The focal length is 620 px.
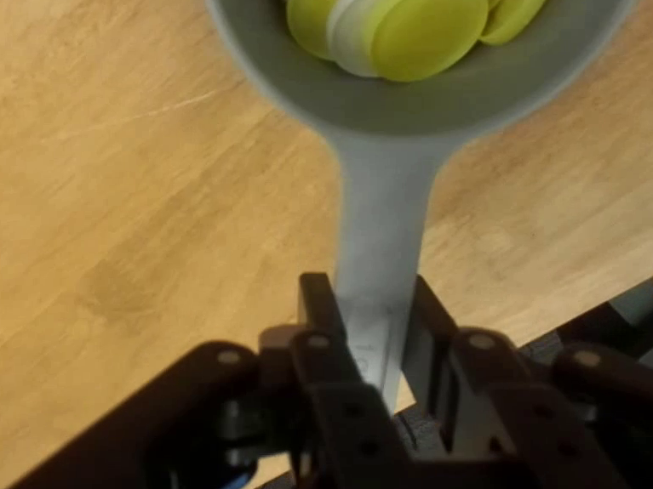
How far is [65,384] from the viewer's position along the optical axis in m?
0.302

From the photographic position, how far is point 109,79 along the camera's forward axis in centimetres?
22.6

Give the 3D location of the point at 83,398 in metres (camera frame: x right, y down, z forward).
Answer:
(-0.124, 0.079, 0.306)

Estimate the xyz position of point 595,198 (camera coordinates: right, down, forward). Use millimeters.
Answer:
(97, -17, 244)

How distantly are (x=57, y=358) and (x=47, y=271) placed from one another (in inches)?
2.00

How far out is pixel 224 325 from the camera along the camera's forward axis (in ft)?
0.916

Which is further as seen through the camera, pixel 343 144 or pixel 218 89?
pixel 218 89

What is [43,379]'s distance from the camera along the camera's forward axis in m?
0.301

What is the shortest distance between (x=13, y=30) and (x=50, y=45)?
0.015m

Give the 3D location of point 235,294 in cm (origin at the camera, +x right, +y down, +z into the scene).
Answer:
(-4.0, 2.2, 27.1)

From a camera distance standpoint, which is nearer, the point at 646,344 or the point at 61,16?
the point at 61,16

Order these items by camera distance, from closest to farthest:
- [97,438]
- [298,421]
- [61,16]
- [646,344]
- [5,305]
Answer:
[97,438] < [298,421] < [61,16] < [5,305] < [646,344]

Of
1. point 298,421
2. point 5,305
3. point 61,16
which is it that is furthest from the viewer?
point 5,305

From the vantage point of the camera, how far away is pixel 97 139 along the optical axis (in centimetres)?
23.7

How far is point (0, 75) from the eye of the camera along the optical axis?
0.739 feet

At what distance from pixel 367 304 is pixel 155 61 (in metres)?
0.128

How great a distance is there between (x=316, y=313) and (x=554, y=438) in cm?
6.1

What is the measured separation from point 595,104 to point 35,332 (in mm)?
255

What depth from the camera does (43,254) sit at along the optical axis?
0.264 m

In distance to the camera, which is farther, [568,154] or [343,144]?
[568,154]

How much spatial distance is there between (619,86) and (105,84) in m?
0.180

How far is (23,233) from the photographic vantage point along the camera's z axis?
0.259 m

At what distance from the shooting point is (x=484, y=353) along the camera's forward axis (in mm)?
129
